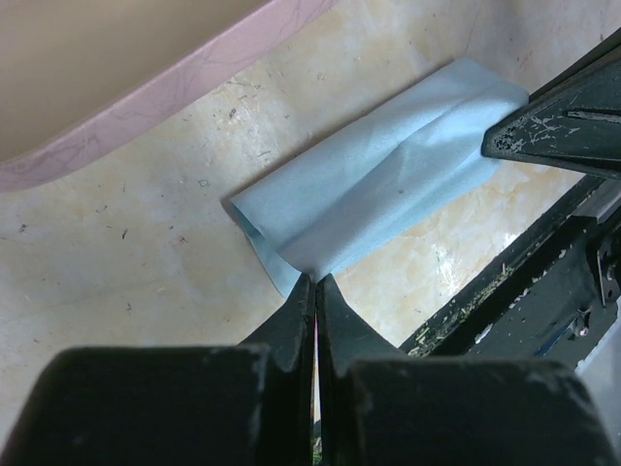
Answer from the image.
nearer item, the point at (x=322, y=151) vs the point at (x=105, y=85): the point at (x=105, y=85)
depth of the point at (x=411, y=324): 21.5 cm
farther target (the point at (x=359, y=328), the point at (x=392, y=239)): the point at (x=392, y=239)
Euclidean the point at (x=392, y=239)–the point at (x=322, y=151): 6.5 cm
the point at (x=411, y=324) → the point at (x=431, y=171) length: 9.5 cm
